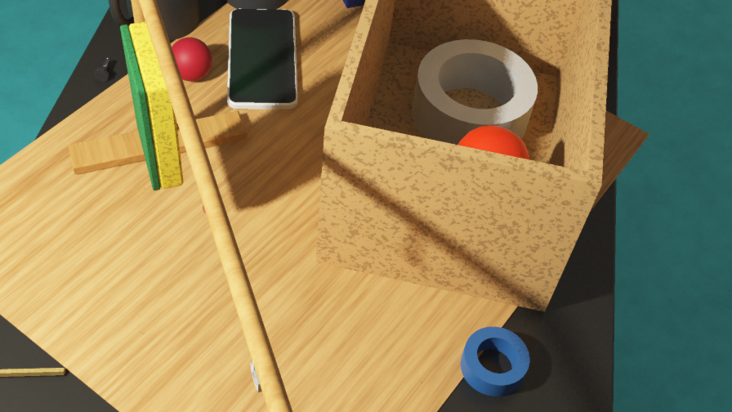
The depth of pixel [292, 29] is 95.3 centimetres.
The distance between the lens and the sponge @ [152, 108] is 64.5 centimetres.
Of the two, the ball @ [192, 58] and pixel [595, 347], the farther is the ball @ [192, 58].
When pixel [127, 99] and pixel [247, 323] are compared by camera distance, the farther is pixel [127, 99].
Pixel [93, 166] lies at roughly 82.0 centimetres from the camera.
From where the picture was taken, pixel [194, 39] is about 88.4 centimetres away.
The camera is separated from pixel [383, 17] by 82.7 centimetres.
